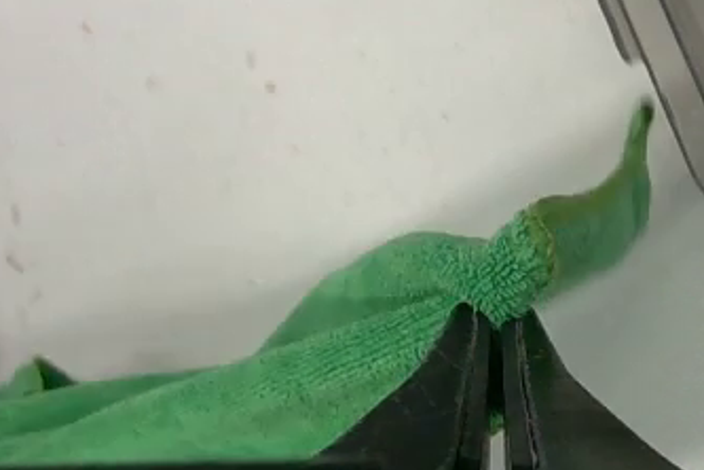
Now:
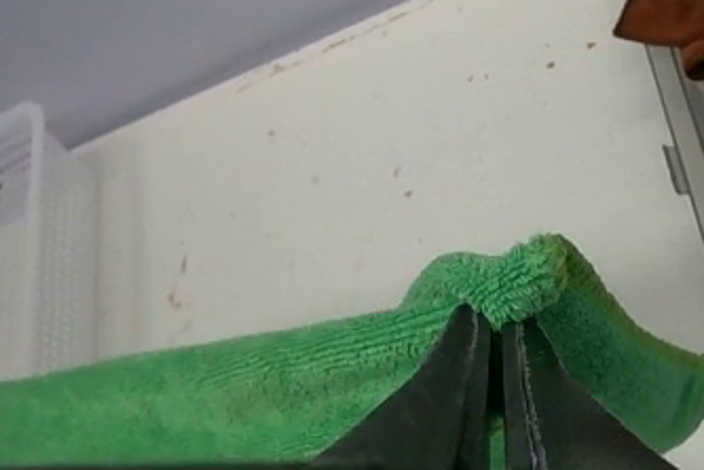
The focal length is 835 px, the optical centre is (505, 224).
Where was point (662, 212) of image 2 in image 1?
[604, 78]
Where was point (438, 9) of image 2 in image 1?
out of view
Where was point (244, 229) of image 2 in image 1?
[77, 160]
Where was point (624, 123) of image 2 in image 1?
out of view
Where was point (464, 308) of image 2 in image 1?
on the gripper
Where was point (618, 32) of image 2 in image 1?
out of view
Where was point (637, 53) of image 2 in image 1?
out of view
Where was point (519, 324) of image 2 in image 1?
on the gripper
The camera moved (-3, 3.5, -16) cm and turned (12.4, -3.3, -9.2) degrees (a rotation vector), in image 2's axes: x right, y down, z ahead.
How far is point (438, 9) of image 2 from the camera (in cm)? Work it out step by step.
In image 1: out of view, so can't triangulate
Estimated depth ≈ 77.3 cm
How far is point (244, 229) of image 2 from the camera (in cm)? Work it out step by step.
In image 1: (77, 160)
Lens distortion: small
With the camera's turn undone = (77, 160) rotated by (-12.4, 3.3, 9.2) degrees = (137, 278)
Parallax in x = 137 − 244 = -107 px
Pixels from centre = 137 − 505 = -368 px
Depth = (focal length × move right − pixels from centre × move ahead) ÷ parallax = (835 × (-3) − (-368) × (-16)) ÷ (-107) = (-2505 − 5888) ÷ (-107) = -8393 ÷ (-107) = 78.4 cm
